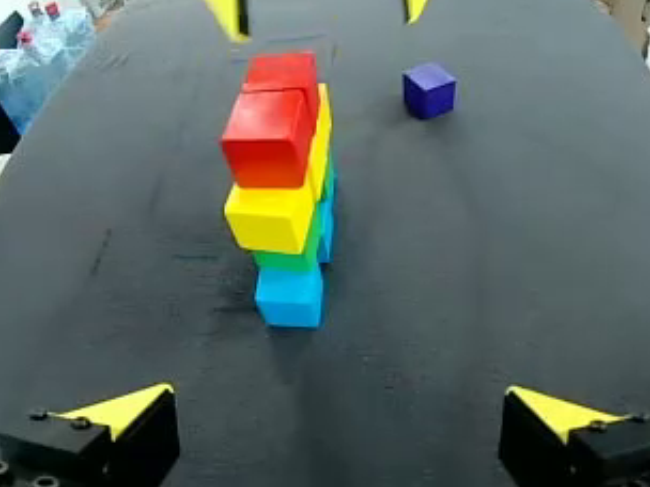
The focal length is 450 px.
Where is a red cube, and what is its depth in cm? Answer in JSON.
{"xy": [266, 139], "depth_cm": 17.3}
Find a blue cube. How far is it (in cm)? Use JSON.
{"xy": [285, 293], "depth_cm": 23.0}
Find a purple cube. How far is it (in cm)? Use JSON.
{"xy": [428, 86], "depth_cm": 32.3}
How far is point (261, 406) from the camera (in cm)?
22.4
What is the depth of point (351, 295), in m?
0.260
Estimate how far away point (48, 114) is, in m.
0.430
